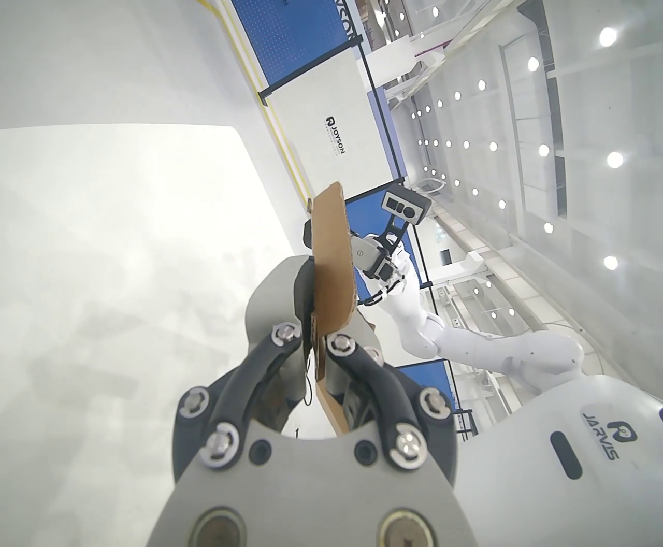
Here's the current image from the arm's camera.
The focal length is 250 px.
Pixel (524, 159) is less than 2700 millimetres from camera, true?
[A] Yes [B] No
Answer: B
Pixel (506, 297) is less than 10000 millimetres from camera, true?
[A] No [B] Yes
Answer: B
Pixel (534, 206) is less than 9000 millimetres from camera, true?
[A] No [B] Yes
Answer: B
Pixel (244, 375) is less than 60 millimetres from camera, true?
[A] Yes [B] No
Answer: B
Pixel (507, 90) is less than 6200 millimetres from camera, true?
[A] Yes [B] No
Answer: A
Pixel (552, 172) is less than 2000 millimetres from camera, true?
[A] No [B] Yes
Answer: A
